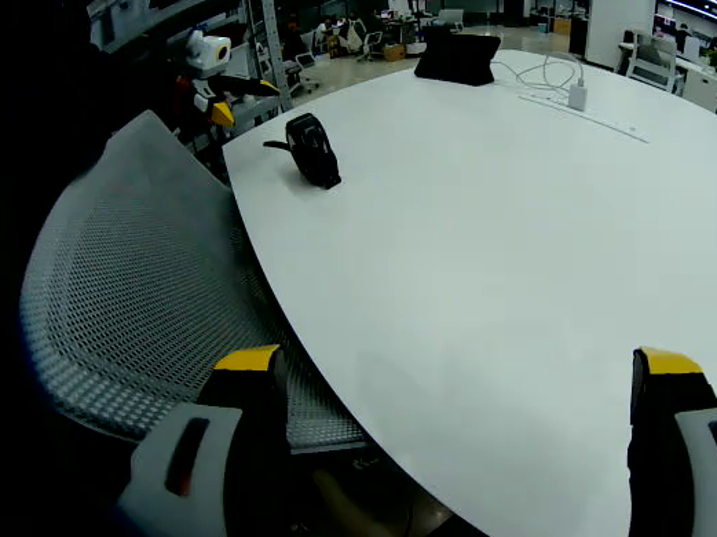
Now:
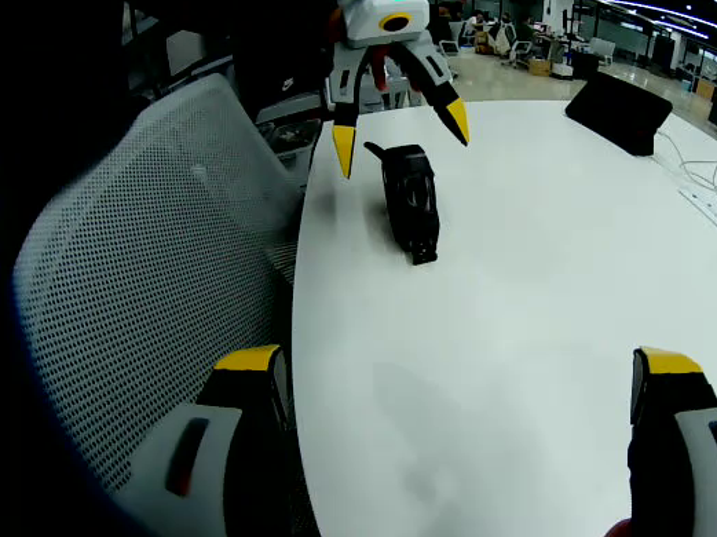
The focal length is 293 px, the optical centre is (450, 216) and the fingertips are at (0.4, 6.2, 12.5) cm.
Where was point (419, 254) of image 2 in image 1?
[328, 181]
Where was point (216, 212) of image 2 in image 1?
[176, 220]
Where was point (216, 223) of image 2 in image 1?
[179, 229]
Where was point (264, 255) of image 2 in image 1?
[223, 247]
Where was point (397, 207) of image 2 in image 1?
[303, 156]
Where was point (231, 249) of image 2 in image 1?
[196, 248]
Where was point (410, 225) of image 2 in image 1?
[316, 162]
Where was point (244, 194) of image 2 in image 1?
[191, 201]
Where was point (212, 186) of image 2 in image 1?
[167, 200]
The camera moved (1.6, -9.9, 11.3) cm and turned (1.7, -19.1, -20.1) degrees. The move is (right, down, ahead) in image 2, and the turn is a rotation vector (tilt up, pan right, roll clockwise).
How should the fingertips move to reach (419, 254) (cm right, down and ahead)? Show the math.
Same point in image 1: (328, 181)
Lens distortion: too large to triangulate
Estimated depth ≈ 27.6 cm
Right of the camera = (x - centre x) × depth / focal length = (419 - 450) × 27.6 / 293 = -2.9 cm
Down from the camera = (y - centre y) × depth / focal length = (254 - 216) × 27.6 / 293 = 3.6 cm
Offset = (right, down, depth) - fingertips = (-2.9, 3.6, 27.6) - (0.4, 6.2, 12.5) = (-3.3, -2.6, 15.1) cm
Between the fingers? no
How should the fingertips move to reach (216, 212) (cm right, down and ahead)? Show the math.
Same point in image 1: (176, 220)
Lens distortion: too large to triangulate
Estimated depth ≈ 19.7 cm
Right of the camera ≈ -20.5 cm
Down from the camera ≈ -0.3 cm
Offset = (right, down, depth) - fingertips = (-20.5, -0.3, 19.7) - (0.4, 6.2, 12.5) = (-20.9, -6.5, 7.2) cm
Between the fingers? no
